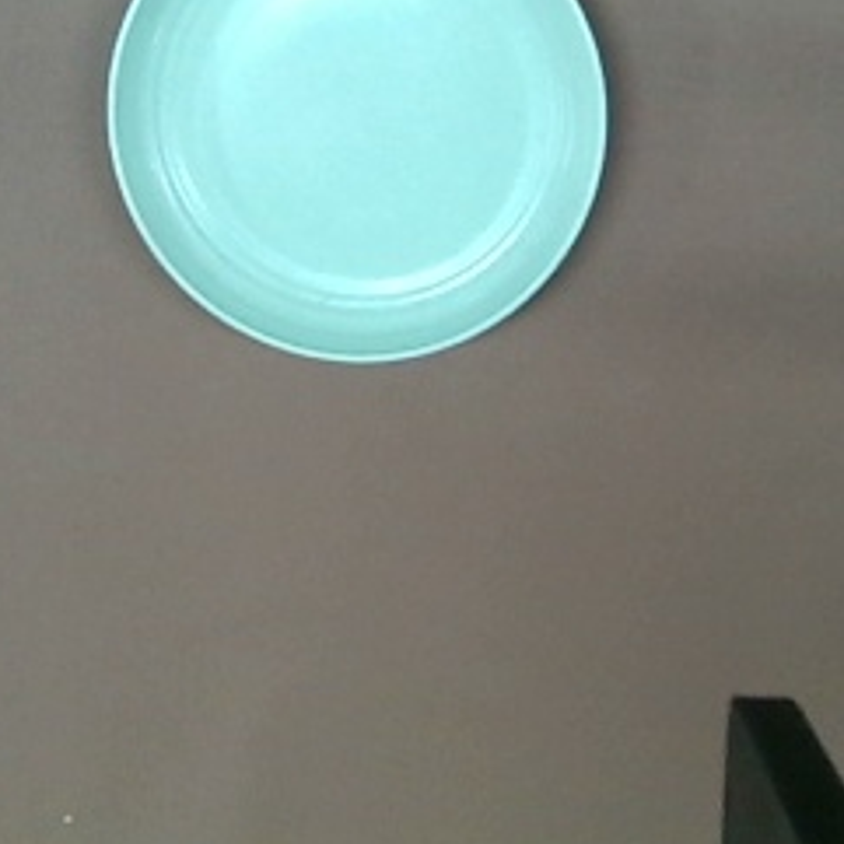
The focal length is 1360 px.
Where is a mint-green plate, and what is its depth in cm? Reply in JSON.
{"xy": [351, 85], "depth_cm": 55.8}
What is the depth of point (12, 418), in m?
0.611
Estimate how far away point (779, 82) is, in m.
0.548
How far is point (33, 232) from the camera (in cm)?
58.8
